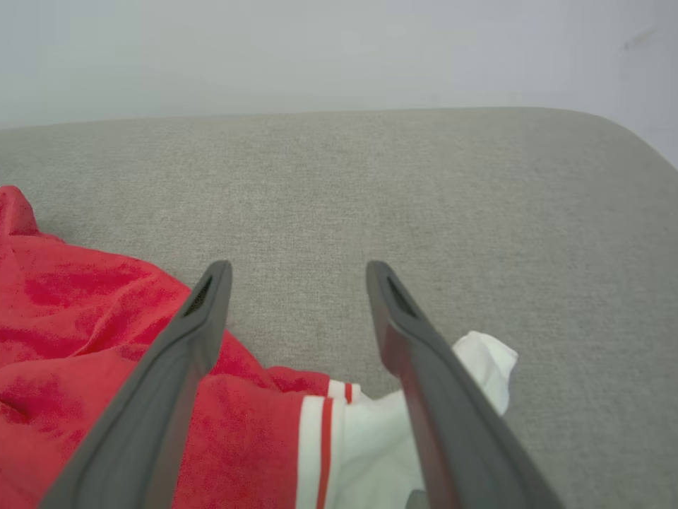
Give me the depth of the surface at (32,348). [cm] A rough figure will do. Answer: ~17 cm.
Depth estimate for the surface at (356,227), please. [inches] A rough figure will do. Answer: ~10 in.
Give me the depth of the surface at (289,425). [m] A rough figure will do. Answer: ~0.13 m.
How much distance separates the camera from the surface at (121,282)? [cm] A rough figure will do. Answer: ~19 cm.
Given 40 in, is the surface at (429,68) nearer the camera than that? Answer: Yes.
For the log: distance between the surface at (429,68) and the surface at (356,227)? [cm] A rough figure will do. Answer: ~39 cm.
